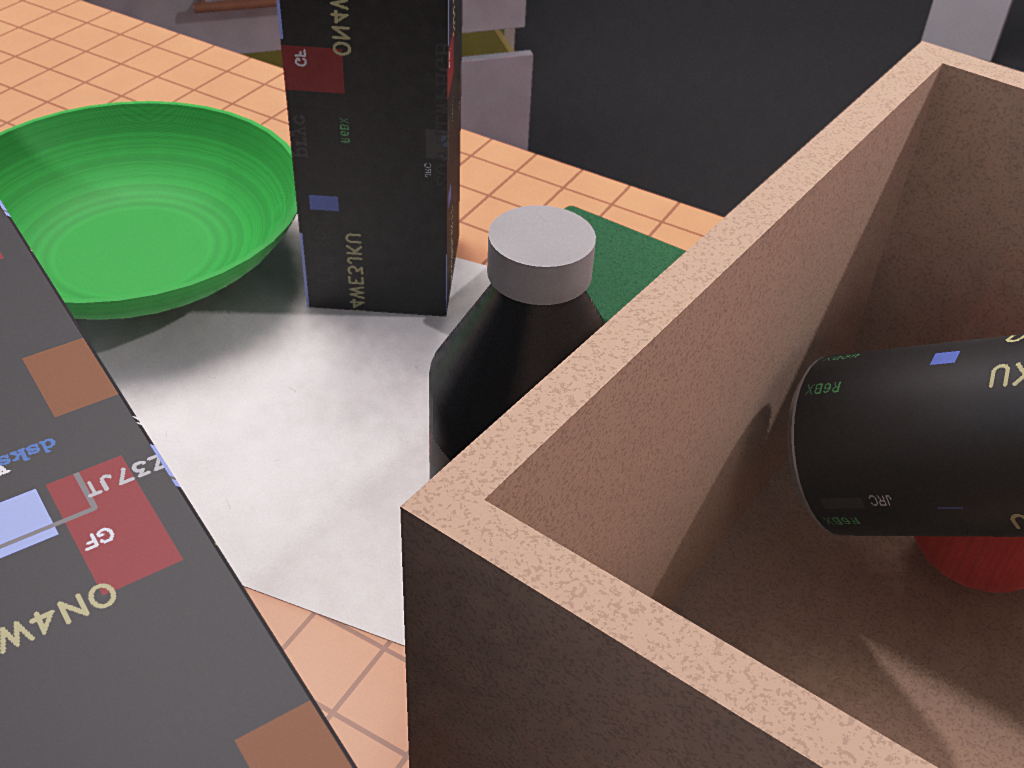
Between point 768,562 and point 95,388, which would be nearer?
point 95,388

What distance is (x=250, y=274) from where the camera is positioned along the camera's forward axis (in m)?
0.582

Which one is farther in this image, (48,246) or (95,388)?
(48,246)

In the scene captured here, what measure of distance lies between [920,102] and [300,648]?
11.88 inches

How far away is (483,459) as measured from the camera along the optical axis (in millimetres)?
254

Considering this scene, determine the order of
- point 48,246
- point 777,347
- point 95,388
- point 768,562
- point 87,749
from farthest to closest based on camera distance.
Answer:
point 48,246
point 768,562
point 777,347
point 95,388
point 87,749

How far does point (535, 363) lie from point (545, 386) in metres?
0.048

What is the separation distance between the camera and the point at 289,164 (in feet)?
1.946

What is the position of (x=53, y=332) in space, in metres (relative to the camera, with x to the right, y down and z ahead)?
(-0.090, -0.010, 0.222)

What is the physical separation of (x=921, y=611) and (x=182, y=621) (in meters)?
0.339

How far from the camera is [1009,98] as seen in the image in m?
0.406

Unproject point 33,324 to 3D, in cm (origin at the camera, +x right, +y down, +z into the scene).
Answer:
(-9.4, -1.2, 22.3)

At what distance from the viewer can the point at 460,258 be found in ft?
1.972

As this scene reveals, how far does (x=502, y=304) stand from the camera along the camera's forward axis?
0.322m

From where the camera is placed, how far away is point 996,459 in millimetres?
346

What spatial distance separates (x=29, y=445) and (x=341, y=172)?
0.328 m

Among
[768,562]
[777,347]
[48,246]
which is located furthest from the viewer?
[48,246]

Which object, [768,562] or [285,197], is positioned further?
[285,197]

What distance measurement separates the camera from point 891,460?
368mm

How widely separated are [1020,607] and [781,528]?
94 mm

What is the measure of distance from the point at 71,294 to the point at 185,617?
1.394 ft

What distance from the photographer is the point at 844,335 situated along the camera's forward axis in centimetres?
48.0

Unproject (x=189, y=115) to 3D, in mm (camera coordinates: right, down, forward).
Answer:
(-179, -149, 628)
